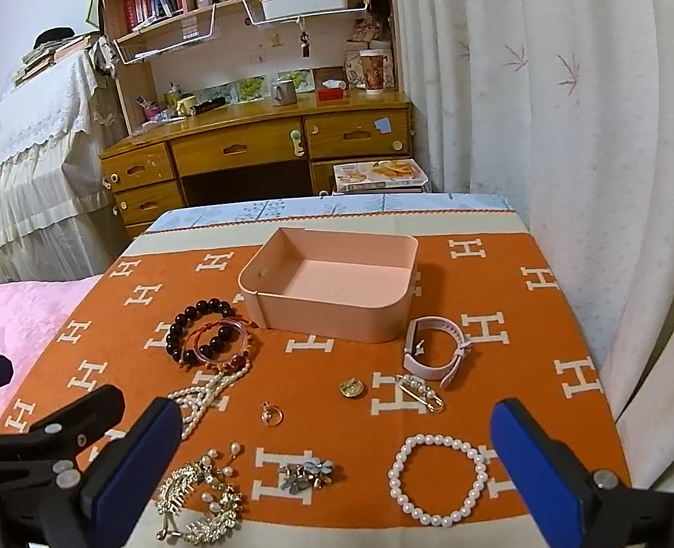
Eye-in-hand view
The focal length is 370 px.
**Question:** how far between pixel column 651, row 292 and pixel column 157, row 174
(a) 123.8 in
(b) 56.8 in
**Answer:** b

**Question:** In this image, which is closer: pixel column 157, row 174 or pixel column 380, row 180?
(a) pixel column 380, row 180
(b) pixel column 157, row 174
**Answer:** a

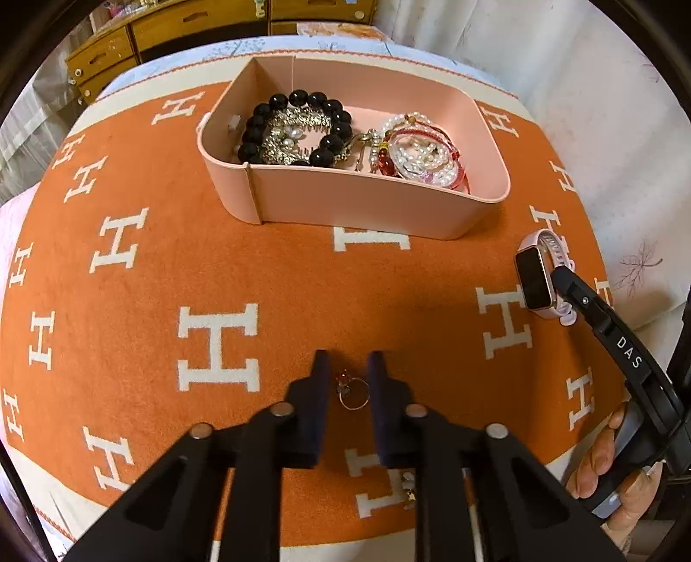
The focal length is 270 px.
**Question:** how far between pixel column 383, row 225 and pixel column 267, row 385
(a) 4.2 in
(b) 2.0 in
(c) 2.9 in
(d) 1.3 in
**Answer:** a

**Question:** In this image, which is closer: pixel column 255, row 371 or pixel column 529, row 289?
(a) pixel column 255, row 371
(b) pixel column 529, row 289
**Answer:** a

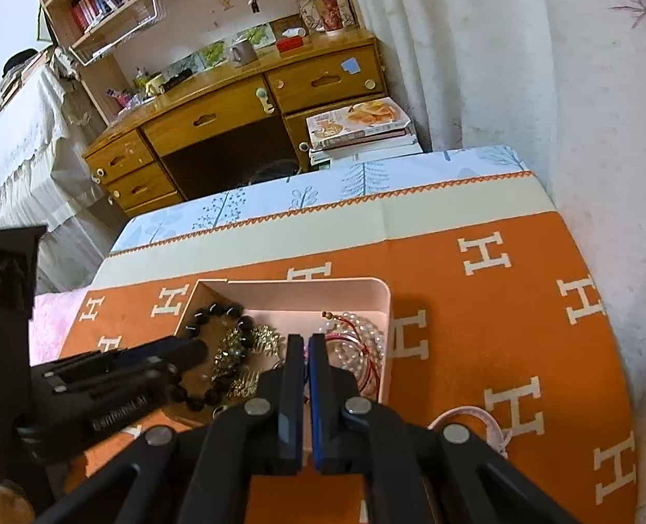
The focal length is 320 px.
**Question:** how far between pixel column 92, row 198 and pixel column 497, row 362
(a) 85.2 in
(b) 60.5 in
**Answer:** b

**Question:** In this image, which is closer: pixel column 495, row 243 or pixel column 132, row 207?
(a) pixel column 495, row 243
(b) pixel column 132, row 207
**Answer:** a

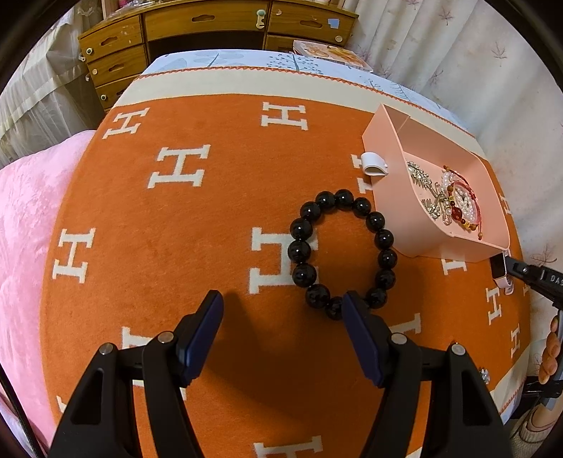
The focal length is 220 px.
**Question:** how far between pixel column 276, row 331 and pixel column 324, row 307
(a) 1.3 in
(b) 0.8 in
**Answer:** a

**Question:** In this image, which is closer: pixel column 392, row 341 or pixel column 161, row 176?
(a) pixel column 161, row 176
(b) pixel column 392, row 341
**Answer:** b

